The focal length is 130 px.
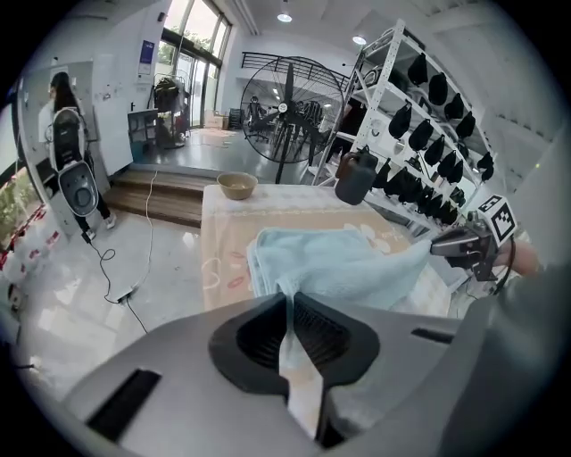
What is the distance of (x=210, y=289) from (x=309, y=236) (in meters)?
0.216

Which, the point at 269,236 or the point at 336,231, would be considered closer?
the point at 269,236

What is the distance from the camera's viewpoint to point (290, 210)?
0.410 meters

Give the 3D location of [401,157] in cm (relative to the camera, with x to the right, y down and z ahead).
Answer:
(88.2, -52.5, 77.6)

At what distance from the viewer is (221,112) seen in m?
3.805

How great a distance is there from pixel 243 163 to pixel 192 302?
1817 millimetres

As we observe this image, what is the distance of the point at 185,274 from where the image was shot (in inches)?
33.30

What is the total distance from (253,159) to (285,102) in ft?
4.834

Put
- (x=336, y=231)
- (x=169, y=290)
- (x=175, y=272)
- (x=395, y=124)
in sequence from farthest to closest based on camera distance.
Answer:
(x=175, y=272) > (x=169, y=290) > (x=395, y=124) > (x=336, y=231)

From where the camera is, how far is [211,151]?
2.034m

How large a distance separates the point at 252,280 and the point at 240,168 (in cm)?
181.4

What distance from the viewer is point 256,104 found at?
2688 mm

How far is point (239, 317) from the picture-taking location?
66 millimetres

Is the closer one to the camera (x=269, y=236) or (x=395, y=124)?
(x=269, y=236)

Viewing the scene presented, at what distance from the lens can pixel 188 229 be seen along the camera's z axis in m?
1.137

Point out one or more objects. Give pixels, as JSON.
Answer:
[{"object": "cloth", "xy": [344, 266]}]

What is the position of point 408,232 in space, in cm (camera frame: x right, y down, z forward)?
(208.0, 11.0, 184.3)

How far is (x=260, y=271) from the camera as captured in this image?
21.4cm
